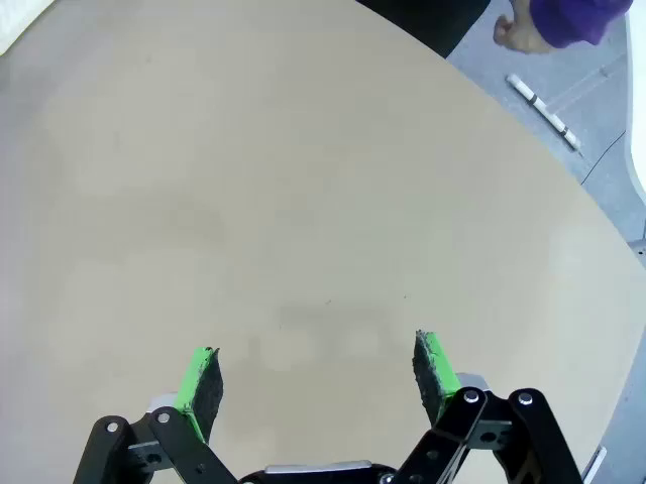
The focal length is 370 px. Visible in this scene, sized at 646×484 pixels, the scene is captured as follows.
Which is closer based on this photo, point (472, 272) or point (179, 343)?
point (179, 343)

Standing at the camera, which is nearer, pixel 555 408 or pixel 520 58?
pixel 555 408

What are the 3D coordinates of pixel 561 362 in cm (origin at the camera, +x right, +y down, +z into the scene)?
(23.7, 11.4, 29.5)

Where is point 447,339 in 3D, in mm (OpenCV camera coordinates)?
(100, 73, 276)

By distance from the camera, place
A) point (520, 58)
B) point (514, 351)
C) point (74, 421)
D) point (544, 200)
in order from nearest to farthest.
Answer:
point (74, 421) < point (514, 351) < point (544, 200) < point (520, 58)

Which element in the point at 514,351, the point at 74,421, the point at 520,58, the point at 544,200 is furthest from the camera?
the point at 520,58

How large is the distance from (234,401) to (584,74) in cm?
231.0

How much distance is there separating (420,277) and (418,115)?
0.141 meters

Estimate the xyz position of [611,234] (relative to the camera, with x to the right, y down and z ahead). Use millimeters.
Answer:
(337, -17, 331)

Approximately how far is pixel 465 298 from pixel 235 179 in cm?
20.6

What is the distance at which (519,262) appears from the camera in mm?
298

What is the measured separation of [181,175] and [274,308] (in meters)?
0.120

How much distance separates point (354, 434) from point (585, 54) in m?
2.441

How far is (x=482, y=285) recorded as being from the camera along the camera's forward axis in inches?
11.32

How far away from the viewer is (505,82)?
4.513ft

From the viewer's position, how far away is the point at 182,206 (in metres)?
0.252

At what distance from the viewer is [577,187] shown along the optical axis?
1.070 ft

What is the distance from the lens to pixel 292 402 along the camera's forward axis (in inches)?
9.77

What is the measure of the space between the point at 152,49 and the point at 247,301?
0.771ft

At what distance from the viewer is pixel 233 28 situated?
0.278 m

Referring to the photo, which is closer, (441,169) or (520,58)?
(441,169)

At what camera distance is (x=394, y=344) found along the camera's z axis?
26.7 cm

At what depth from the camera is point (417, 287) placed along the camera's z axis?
276mm
